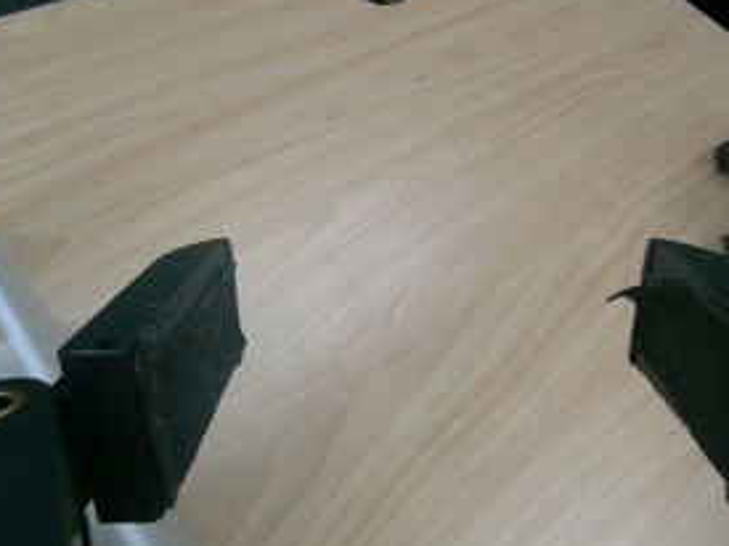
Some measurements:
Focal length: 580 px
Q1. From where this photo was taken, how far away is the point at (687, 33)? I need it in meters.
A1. approx. 0.492 m

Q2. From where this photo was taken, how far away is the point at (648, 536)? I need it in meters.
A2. approx. 0.268 m

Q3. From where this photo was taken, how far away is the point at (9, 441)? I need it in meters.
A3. approx. 0.064 m

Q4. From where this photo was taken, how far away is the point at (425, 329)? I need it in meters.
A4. approx. 0.313 m

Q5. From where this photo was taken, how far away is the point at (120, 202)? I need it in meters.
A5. approx. 0.333 m

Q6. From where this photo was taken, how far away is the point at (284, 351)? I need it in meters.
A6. approx. 0.298 m

